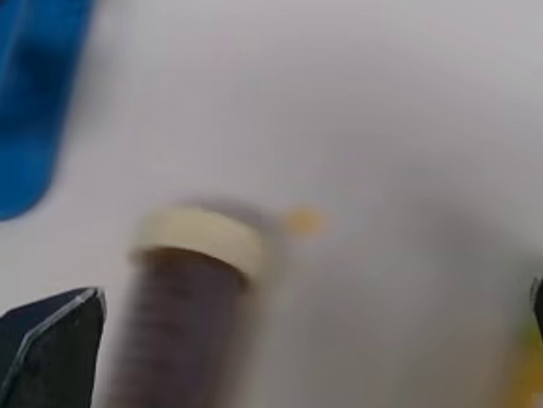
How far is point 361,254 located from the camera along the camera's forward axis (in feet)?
0.686

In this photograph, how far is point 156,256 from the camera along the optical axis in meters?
0.189

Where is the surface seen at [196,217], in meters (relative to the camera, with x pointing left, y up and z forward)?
(0.020, -0.004, 0.193)

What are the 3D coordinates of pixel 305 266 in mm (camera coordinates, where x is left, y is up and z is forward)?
(-9, -17, 208)

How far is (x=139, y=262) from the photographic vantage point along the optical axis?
0.209 meters

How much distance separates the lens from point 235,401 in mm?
189

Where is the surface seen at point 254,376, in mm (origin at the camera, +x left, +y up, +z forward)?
(4, -45, 192)

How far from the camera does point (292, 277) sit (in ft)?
0.675

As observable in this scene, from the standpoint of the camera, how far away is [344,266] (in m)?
0.207

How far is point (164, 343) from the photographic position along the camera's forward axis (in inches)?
6.97

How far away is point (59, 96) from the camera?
9.24 inches

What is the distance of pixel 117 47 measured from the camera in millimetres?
248
